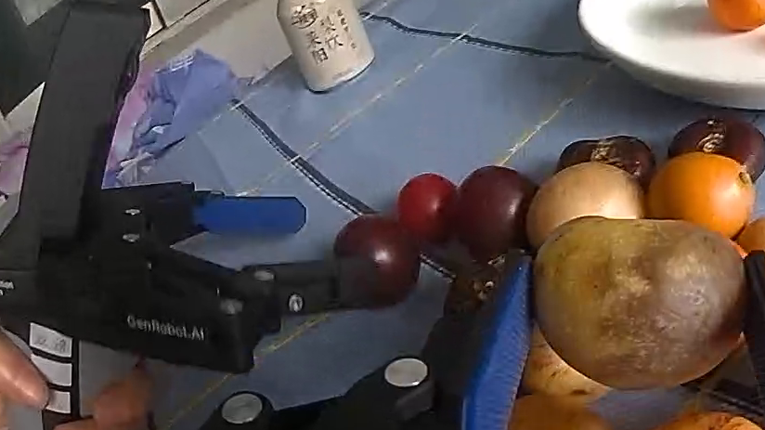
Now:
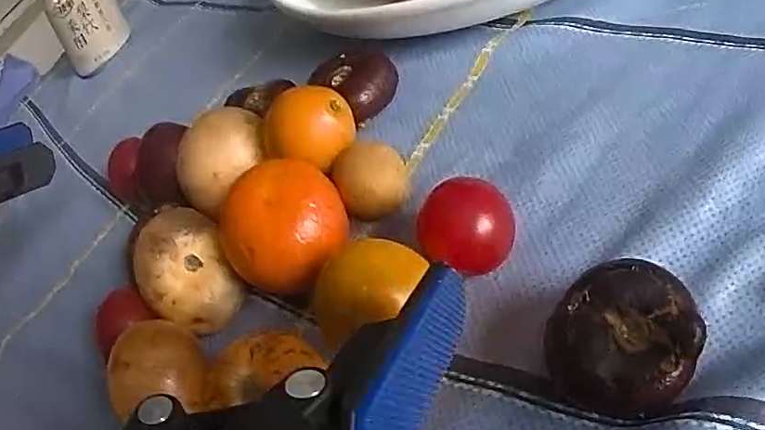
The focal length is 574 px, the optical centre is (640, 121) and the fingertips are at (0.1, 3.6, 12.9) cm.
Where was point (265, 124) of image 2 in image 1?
[652, 188]
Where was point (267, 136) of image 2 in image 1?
[657, 200]
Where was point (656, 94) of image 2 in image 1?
out of view
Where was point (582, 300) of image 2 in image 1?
out of view
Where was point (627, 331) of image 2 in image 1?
out of view
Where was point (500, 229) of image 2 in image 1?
out of view
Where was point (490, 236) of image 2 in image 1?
out of view
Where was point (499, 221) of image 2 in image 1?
out of view
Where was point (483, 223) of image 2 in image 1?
out of view
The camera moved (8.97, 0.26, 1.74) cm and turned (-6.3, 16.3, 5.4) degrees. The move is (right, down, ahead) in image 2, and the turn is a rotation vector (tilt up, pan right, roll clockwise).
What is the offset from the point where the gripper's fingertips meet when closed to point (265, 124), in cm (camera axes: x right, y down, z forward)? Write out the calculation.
In image 1: (652, 188)
Lens distortion: too large to triangulate
Depth ≈ 18.3 cm
Right of the camera ≈ -14.2 cm
Down from the camera ≈ 0.1 cm
From the fingertips = (right, down, depth) - fingertips = (-14.2, 0.1, 18.3) - (0.1, 3.6, 12.9) = (-14.3, -3.5, 5.4) cm
Would closing now pinch that exact spot? no
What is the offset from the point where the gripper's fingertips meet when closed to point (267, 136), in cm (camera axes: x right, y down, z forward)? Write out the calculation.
In image 1: (657, 200)
Lens distortion: too large to triangulate
Depth ≈ 18.1 cm
Right of the camera ≈ -13.9 cm
Down from the camera ≈ 0.6 cm
From the fingertips = (right, down, depth) - fingertips = (-13.9, 0.6, 18.1) - (0.1, 3.6, 12.9) = (-14.0, -3.0, 5.2) cm
Would closing now pinch that exact spot? no
